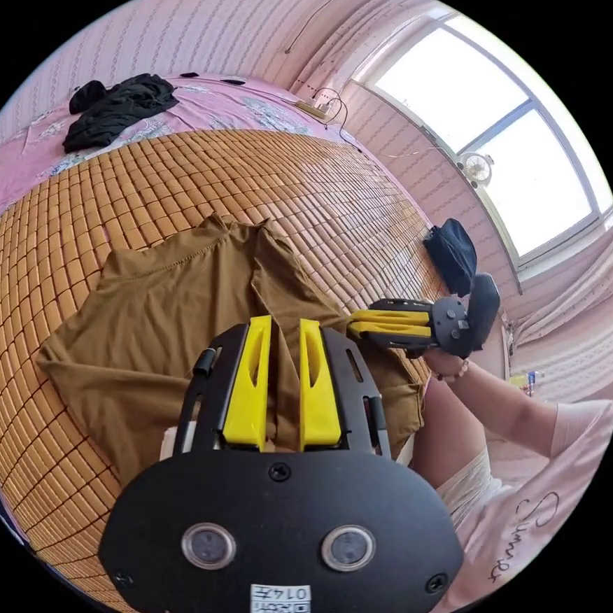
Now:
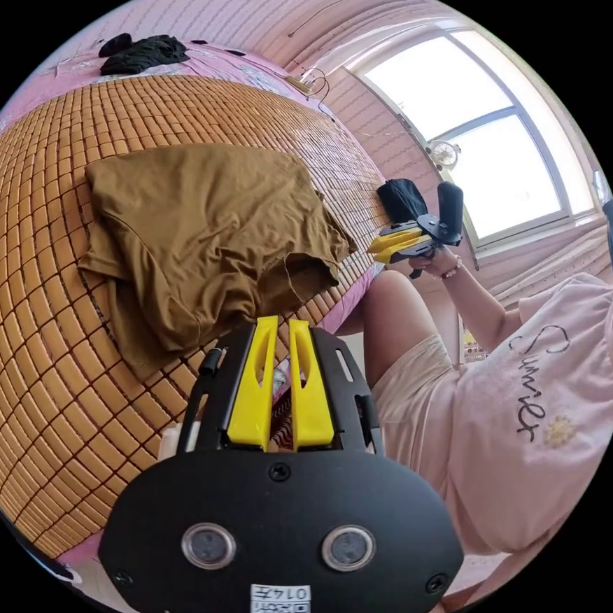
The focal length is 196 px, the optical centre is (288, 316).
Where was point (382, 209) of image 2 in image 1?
[432, 269]
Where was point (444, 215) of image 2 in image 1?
moved
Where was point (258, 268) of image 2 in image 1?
hidden
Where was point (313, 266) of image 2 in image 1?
hidden
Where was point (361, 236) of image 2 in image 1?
hidden
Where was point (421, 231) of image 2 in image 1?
moved
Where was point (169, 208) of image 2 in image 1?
hidden
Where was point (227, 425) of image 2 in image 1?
on the gripper
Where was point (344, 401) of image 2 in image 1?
on the gripper
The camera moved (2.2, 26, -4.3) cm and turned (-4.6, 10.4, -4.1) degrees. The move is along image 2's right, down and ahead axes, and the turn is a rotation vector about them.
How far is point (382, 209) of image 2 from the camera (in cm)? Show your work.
Match in image 1: (432, 269)
Lens distortion: too large to triangulate
Depth by eye ≈ 69.0 cm
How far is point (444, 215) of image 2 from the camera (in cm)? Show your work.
Match in image 1: it moved, so can't triangulate
Depth by eye ≈ 24.5 cm
